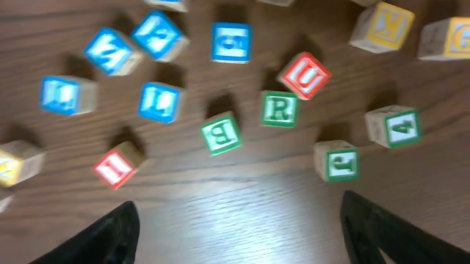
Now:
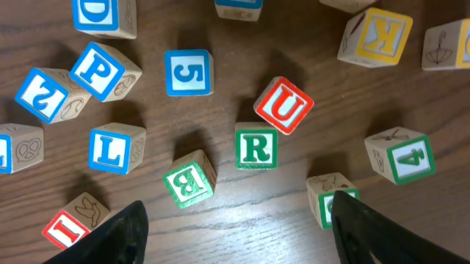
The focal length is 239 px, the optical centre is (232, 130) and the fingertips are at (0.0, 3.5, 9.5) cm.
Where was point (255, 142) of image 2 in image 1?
[279, 104]
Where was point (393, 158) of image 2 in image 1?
[389, 125]
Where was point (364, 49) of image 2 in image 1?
[374, 35]
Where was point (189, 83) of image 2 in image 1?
[232, 51]
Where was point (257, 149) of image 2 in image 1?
[280, 109]
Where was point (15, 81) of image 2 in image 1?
[78, 39]
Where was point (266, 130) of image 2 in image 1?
[290, 94]
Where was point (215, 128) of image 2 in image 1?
[243, 94]
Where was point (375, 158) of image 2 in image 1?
[373, 129]
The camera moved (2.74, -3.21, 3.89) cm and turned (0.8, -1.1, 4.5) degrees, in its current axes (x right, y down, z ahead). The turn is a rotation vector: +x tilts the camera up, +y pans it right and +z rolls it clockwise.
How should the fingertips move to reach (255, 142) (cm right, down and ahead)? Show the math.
In image 1: (279, 104)
Lens distortion: small
Without the rotation = (279, 104) rotated by (-0.8, 1.1, -4.5) degrees = (282, 103)
Parallax in y = 103 - 142 = -39 px
Pixels from centre = 103 - 130 = -27 px
Depth = (focal length * move down - pixels from centre * move ahead) / parallax = (239 * (-3.21) - (-27) * 3.89) / (-39) = (-767.19 - (-105.03)) / (-39) = -662.16 / (-39) = 17.0 cm
Right of the camera = (x - centre x) * depth / focal length = (255 - 232) * 17.0 / 239 = 1.6 cm
Down from the camera = (y - centre y) * depth / focal length = (142 - 130) * 17.0 / 239 = 0.9 cm
From the fingertips = (right, down, depth) - fingertips = (1.6, 0.9, 17.0) - (0.0, 3.5, 9.5) = (1.6, -2.6, 7.5) cm
Between the fingers? no
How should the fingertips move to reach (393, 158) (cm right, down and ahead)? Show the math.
In image 1: (389, 125)
Lens distortion: small
Without the rotation = (389, 125) rotated by (-0.8, 1.1, -4.5) degrees = (395, 116)
Parallax in y = 116 - 158 = -42 px
Pixels from centre = 116 - 130 = -14 px
Depth = (focal length * move down - pixels from centre * move ahead) / parallax = (239 * (-3.21) - (-14) * 3.89) / (-42) = (-767.19 - (-54.46)) / (-42) = -712.73 / (-42) = 17.0 cm
Right of the camera = (x - centre x) * depth / focal length = (393 - 232) * 17.0 / 239 = 11.5 cm
Down from the camera = (y - centre y) * depth / focal length = (158 - 130) * 17.0 / 239 = 2.0 cm
From the fingertips = (right, down, depth) - fingertips = (11.5, 2.0, 17.0) - (0.0, 3.5, 9.5) = (11.5, -1.5, 7.5) cm
Between the fingers? no
